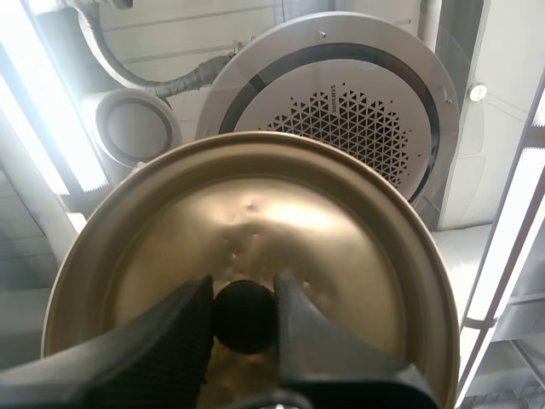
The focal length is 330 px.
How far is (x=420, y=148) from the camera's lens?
1.162 metres

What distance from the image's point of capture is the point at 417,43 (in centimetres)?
98.6

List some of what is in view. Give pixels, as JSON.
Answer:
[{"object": "round gold-coloured metal pot lid", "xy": [290, 221]}]

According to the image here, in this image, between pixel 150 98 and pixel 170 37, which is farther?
pixel 170 37

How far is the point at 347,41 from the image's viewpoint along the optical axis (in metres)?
0.969

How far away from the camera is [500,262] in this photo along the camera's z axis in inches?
61.13

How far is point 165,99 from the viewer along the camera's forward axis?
3.900 feet

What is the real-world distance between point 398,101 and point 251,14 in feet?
2.967

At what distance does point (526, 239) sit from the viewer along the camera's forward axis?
1437 mm

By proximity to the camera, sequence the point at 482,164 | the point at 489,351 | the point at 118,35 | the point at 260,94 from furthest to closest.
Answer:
the point at 489,351 > the point at 118,35 > the point at 482,164 > the point at 260,94

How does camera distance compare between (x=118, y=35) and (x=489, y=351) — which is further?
(x=489, y=351)

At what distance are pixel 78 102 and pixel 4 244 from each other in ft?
5.846

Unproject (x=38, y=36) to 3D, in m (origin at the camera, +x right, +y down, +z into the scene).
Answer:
(-0.720, -0.503, 0.986)

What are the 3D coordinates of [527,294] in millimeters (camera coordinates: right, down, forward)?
(1375, 501, 1811)

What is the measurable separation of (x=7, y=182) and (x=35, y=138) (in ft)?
4.435

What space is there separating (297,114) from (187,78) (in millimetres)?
431

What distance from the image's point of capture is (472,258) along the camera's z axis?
184.9cm

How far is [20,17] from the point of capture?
930 millimetres
